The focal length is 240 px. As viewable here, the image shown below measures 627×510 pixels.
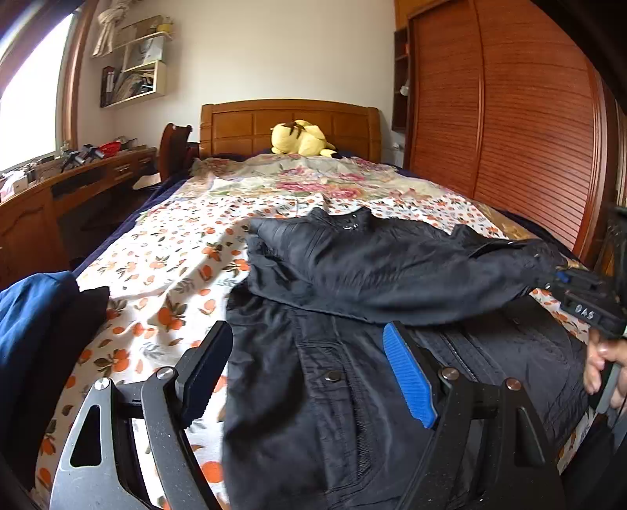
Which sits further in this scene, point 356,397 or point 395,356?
point 356,397

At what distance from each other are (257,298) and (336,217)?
373 mm

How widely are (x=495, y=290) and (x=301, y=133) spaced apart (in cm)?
157.6

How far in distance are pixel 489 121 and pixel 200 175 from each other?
1539 mm

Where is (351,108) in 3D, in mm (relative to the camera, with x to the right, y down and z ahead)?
(354, -1254, 1641)

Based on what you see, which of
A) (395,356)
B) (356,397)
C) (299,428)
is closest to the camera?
(395,356)

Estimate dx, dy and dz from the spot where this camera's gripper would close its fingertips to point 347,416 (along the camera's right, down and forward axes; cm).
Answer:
(3.1, 8.4, 2.9)

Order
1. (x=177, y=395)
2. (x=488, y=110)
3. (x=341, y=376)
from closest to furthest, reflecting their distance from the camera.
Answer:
(x=177, y=395)
(x=341, y=376)
(x=488, y=110)

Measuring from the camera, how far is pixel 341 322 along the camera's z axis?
28.8 cm

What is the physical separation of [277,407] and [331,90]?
2080 millimetres

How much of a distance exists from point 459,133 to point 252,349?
1.439m

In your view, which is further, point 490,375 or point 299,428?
point 490,375

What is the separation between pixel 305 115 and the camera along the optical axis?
160.0cm

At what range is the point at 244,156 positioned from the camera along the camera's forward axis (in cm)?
152.5

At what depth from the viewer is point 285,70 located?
1444 mm

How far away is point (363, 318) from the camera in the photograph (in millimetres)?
287

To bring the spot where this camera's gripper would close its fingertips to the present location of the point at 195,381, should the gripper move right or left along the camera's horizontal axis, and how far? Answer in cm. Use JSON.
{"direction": "left", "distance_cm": 3.8}

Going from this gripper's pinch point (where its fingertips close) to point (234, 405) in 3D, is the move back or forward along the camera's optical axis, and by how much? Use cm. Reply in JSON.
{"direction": "forward", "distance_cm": 3.2}

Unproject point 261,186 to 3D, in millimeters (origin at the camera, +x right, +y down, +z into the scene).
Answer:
(-198, -328, 977)

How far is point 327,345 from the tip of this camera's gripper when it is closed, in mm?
134

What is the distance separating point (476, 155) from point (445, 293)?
115.9cm

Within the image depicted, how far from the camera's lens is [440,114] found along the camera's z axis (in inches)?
44.13

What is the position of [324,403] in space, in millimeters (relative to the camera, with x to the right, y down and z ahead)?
(14, 113, 174)

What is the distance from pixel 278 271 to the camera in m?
0.361

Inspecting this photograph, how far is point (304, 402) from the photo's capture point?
179 millimetres

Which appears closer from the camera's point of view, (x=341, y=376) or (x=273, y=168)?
(x=341, y=376)

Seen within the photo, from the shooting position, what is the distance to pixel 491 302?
8.22 inches
